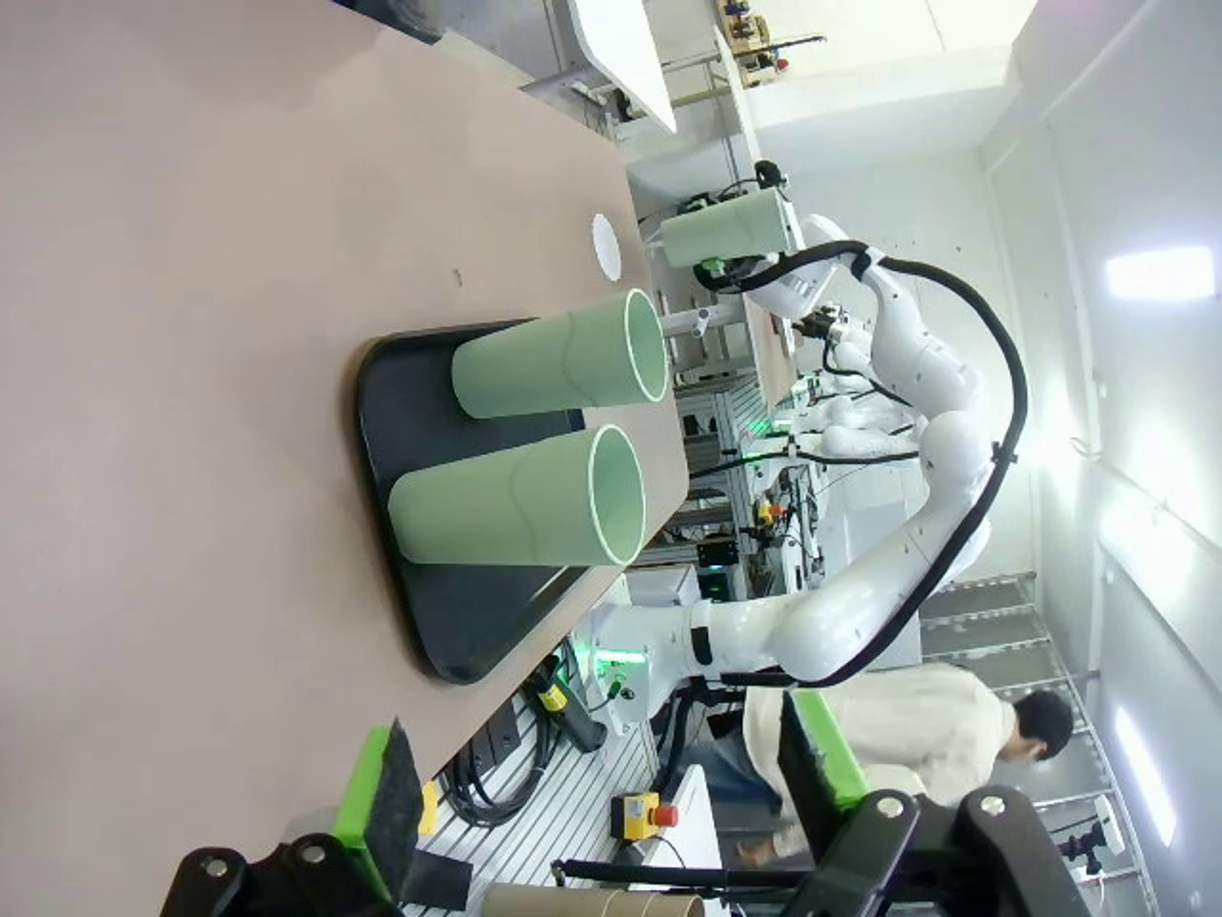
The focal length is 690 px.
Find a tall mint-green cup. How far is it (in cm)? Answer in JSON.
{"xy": [600, 354], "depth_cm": 48.6}
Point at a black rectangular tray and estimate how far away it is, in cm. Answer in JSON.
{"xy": [468, 616], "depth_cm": 53.1}
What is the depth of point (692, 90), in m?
3.53
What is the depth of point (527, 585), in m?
0.63
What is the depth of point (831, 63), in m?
3.48
